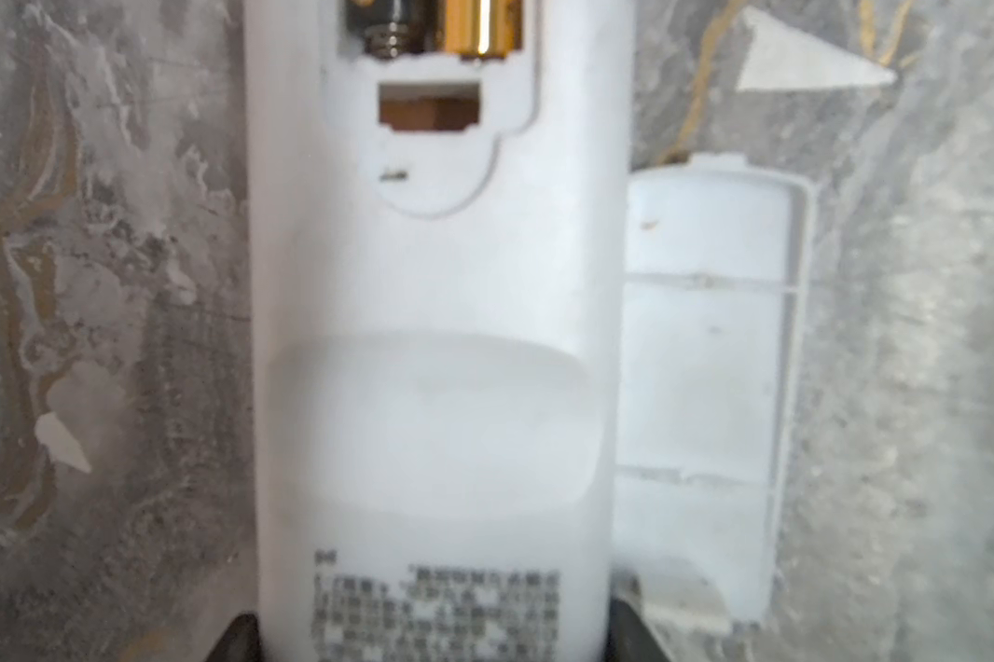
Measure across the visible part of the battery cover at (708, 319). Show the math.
Real size: about 6.4 cm
Edge pixels: (675, 622), (726, 155)
Size in the image = sqrt((726 - 675)^2 + (622 - 155)^2) = 470 px
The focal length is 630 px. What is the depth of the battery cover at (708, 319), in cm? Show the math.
Depth = focal length * real size / size in the image = 630 * 6.4 / 470 = 8.6 cm
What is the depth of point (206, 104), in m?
0.10
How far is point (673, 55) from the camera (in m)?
0.09
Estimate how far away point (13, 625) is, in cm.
12.1
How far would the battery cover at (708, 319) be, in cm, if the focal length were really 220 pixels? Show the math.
Depth = focal length * real size / size in the image = 220 * 6.4 / 470 = 3.0 cm
